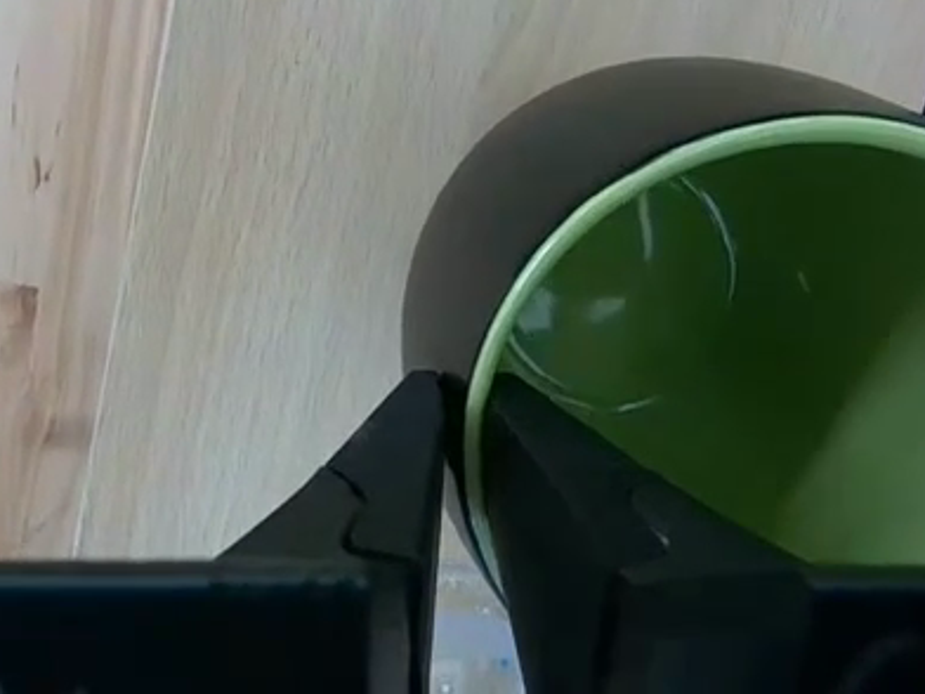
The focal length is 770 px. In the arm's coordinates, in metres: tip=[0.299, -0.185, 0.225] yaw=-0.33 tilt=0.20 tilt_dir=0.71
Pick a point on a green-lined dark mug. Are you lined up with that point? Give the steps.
Green-lined dark mug: pixel (803, 341)
Where the gripper would land: (406, 289)
Error right in the picture ~ 0.072 m
Error up in the picture ~ -0.001 m
Picture right, in the arm's axes = (cos(yaw), sin(yaw)) = (cos(-0.33), sin(-0.33)) = (0.946, -0.324)
Picture up, in the arm's axes = (-sin(yaw), cos(yaw)) = (0.324, 0.946)
Move = error right * picture right + error up * picture up = 0.072 * (0.946, -0.324) + (-0.001) * (0.324, 0.946) = (0.068, -0.024) m
Goal = tip + move = (0.299, -0.185) + (0.068, -0.024) = (0.367, -0.209) m
Length of the move = sqrt(0.068**2 + (-0.024)**2) = 0.072 m
Lined up (within 0.02 m)? 0.072 >= 0.02, so no
